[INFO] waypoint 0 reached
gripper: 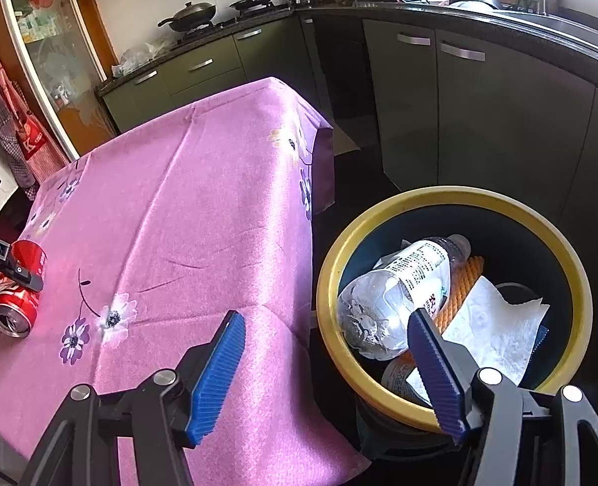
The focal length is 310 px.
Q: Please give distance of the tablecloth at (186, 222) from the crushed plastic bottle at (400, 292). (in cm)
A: 20.8
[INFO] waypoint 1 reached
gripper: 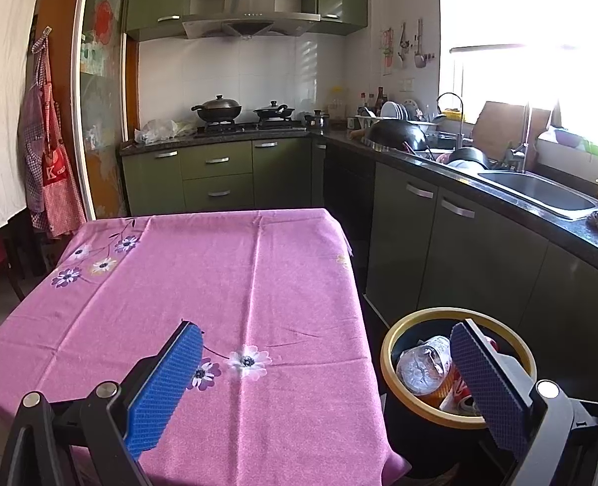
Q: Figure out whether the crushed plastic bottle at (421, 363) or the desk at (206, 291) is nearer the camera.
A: crushed plastic bottle
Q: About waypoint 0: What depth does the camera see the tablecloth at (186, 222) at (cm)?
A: 28.9
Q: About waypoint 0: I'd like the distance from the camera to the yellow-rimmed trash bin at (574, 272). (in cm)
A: 19.0
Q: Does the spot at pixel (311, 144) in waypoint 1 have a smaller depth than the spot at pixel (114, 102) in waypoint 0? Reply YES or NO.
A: NO
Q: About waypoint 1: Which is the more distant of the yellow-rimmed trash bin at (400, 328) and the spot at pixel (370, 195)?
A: spot at pixel (370, 195)
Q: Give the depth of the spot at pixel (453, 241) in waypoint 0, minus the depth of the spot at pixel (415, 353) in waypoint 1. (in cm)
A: -6.3
